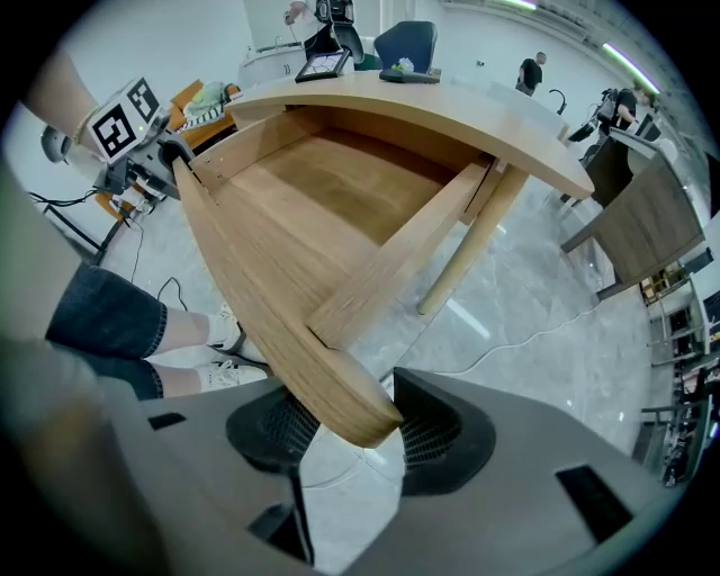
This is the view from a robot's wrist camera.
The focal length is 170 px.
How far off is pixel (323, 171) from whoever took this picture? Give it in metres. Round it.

0.20 metres

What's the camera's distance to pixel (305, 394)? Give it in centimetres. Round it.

7 centimetres

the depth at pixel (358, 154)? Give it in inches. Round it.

8 inches

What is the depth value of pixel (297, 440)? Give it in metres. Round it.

0.08 metres

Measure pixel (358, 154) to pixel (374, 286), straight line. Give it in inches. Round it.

9 inches

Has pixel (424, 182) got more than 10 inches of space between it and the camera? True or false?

False

